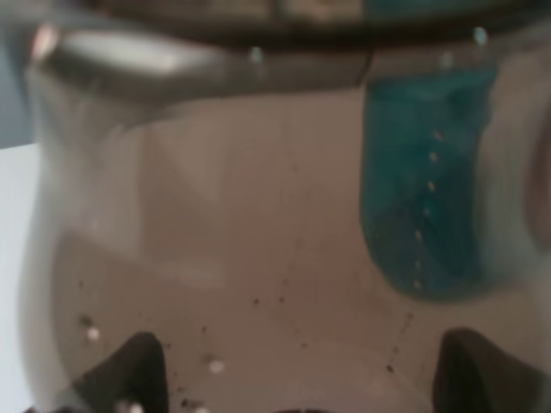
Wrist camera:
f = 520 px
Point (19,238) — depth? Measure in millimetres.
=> 279 mm
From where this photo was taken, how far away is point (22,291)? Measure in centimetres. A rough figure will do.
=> 25 cm
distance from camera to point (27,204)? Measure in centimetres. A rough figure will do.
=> 30 cm
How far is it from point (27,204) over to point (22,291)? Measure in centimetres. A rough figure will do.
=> 7 cm
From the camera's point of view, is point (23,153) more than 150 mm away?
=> yep
